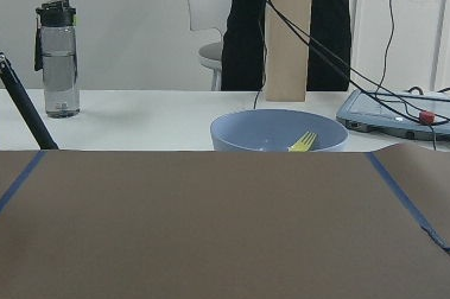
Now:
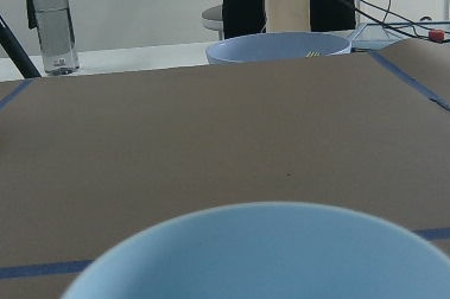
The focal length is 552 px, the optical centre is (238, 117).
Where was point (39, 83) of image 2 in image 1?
[51, 158]
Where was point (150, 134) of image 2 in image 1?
[162, 244]
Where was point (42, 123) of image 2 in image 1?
[58, 217]
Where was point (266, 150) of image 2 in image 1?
[271, 279]
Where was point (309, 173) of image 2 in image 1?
out of view
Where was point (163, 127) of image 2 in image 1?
[174, 235]
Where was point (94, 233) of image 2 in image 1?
out of view
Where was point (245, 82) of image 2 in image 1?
[249, 181]
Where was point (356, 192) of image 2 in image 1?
out of view
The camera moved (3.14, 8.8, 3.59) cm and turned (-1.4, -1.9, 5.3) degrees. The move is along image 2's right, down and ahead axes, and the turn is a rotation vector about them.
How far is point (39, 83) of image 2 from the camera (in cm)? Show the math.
In image 1: (51, 158)
Lens distortion: small
With the camera's turn undone = (51, 158) rotated by (1.4, 1.9, -5.3) degrees = (75, 160)
Disparity in y = 160 - 83 = 77 px
Pixels from centre = 160 - 117 = 43 px
Depth = (focal length * move down - pixels from centre * move ahead) / disparity = (552 * 8.8 - 43 * 3.59) / 77 = (4857.6 - 154.37) / 77 = 4703.23 / 77 = 61.1 cm
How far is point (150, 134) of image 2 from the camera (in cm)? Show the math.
In image 1: (162, 244)
Lens distortion: small
With the camera's turn undone = (162, 244) rotated by (1.4, 1.9, -5.3) degrees = (192, 235)
Disparity in y = 235 - 134 = 101 px
Pixels from centre = 235 - 117 = 118 px
Depth = (focal length * move down - pixels from centre * move ahead) / disparity = (552 * 8.8 - 118 * 3.59) / 101 = (4857.6 - 423.62) / 101 = 4433.98 / 101 = 43.9 cm
